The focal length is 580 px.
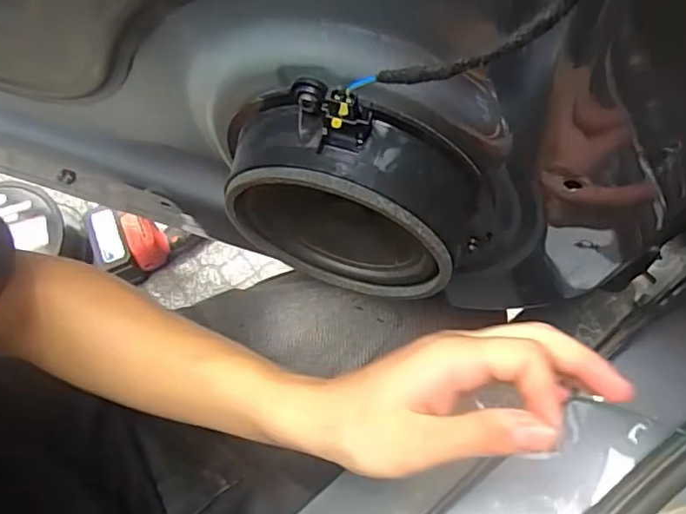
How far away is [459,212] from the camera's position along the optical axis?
0.311 meters

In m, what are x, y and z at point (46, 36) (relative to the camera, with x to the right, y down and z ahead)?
(-0.166, -0.123, 0.331)

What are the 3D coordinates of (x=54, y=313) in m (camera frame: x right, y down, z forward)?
(-0.186, 0.036, 0.381)

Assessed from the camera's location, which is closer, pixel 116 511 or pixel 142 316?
pixel 142 316

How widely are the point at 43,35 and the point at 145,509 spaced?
0.325 m

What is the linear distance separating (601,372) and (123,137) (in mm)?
318

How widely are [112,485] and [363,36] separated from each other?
0.364 m

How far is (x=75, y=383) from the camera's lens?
0.385 metres

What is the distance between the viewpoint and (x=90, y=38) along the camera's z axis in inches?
12.23

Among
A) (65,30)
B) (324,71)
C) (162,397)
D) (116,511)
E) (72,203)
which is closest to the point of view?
(324,71)

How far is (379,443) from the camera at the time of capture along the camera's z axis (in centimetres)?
26.7

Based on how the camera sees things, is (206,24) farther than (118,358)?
No

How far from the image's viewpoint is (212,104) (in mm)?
303

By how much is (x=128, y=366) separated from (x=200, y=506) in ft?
0.533

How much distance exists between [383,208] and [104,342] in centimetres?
21.9

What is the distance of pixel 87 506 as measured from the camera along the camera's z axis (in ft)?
1.358

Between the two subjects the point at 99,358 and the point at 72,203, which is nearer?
the point at 99,358

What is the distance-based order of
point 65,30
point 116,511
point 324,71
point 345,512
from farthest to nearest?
point 345,512 → point 116,511 → point 65,30 → point 324,71

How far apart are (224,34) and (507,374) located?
0.655ft

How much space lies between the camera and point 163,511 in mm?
442

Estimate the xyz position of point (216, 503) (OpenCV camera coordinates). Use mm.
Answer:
(-105, 204, 484)

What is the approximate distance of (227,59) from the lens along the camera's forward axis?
0.269m

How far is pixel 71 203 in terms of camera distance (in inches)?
38.06
